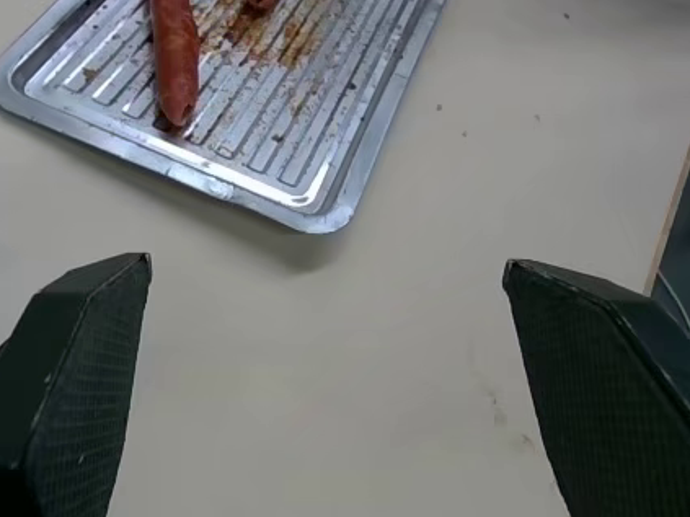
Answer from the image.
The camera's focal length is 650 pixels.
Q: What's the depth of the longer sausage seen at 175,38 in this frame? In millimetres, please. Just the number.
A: 235
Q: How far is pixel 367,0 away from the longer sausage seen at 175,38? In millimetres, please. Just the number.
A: 104
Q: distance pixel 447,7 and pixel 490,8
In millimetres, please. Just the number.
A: 26
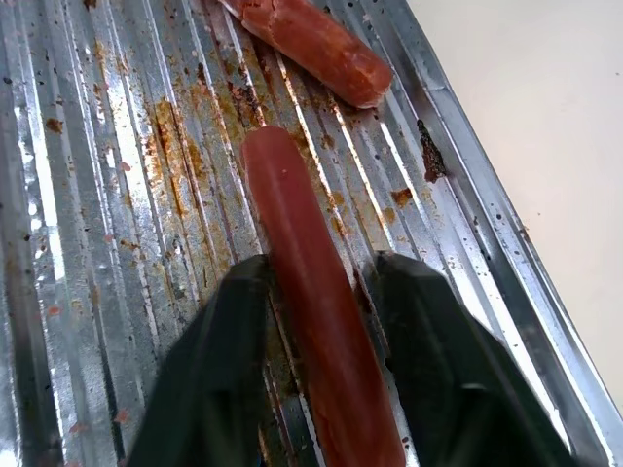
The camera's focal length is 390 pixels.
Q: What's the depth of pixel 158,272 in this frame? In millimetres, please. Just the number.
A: 103
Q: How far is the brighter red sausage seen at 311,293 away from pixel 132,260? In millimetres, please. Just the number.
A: 50
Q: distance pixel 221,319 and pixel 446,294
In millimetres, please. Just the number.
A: 42
